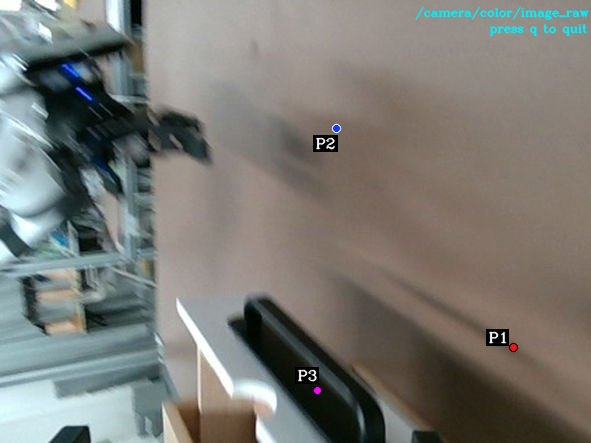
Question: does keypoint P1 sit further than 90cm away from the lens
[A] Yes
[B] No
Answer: B

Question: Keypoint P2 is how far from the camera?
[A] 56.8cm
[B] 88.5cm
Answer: A

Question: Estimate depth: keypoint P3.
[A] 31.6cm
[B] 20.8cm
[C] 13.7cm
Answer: A

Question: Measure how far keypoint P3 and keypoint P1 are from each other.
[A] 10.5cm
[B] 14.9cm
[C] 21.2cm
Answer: B

